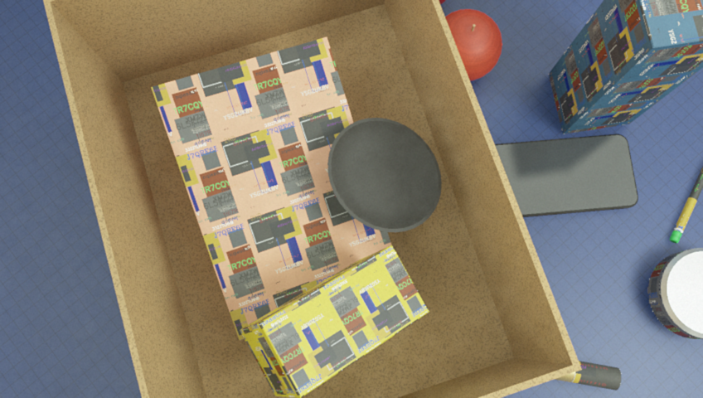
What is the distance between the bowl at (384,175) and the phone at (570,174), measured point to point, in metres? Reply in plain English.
That's roughly 0.202 meters.
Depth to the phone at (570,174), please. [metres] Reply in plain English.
0.653 meters.
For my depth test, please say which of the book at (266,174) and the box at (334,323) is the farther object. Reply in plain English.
Looks like the book.
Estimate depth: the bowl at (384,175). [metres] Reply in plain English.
Roughly 0.588 meters.
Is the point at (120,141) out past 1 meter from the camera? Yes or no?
No
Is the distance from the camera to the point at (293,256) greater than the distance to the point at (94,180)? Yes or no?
Yes
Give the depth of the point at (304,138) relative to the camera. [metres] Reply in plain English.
It's about 0.577 meters away.
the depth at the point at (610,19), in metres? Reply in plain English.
0.527 meters.
